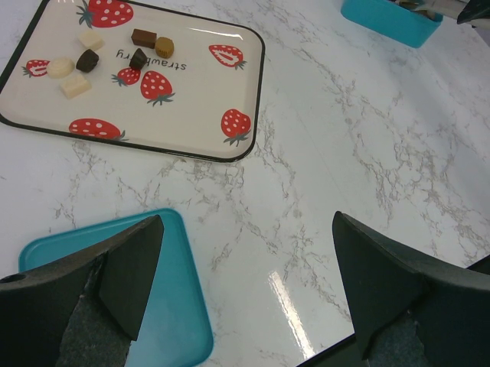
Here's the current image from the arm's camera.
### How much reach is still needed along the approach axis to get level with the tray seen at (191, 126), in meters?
Around 0.265 m

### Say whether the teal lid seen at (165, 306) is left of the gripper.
Yes

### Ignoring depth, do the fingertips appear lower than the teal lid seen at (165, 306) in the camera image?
No

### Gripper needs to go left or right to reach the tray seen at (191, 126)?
Left

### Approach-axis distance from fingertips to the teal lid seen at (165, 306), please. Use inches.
Around 1.2 in

